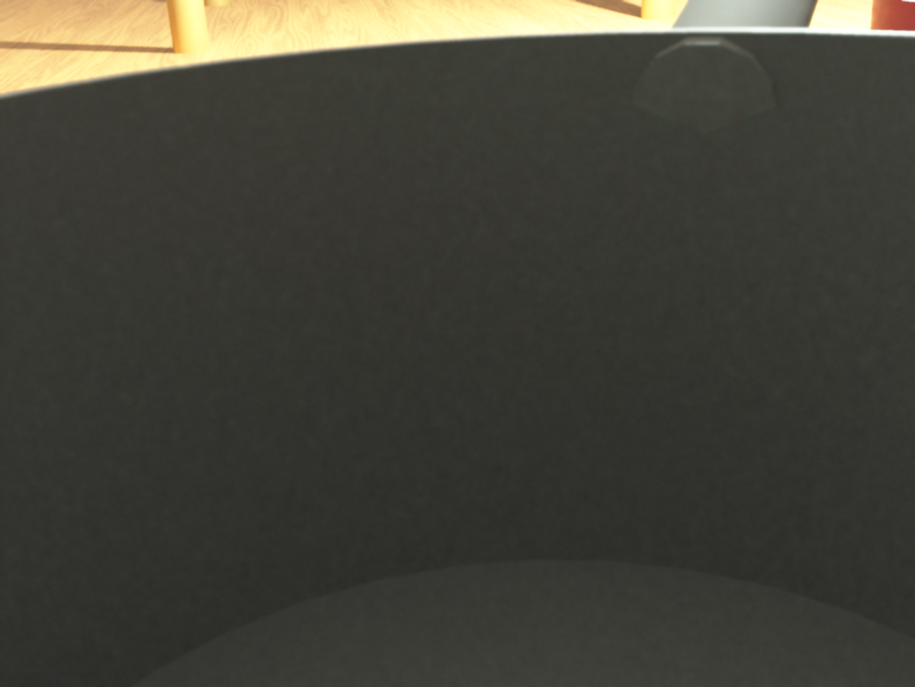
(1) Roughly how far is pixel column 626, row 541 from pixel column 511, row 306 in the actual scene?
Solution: 48 millimeters.
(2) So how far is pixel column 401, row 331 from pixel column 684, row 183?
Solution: 51 millimeters.
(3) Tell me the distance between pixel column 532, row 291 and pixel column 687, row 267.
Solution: 25 millimeters.
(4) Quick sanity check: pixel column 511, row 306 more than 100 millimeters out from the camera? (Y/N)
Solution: Y.
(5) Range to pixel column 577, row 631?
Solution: 188 millimeters.
